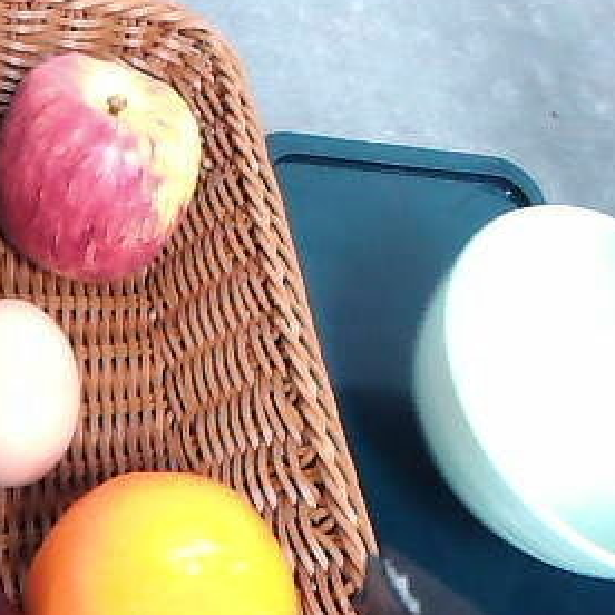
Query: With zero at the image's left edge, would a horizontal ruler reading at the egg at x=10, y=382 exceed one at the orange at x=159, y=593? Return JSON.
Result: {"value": "no"}
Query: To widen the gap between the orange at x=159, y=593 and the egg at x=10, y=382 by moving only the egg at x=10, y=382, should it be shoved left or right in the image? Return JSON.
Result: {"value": "left"}
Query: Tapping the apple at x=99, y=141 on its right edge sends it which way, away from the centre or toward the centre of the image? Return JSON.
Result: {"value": "away from the centre"}
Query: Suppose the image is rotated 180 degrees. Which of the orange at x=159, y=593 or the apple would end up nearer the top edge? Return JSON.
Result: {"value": "the orange"}
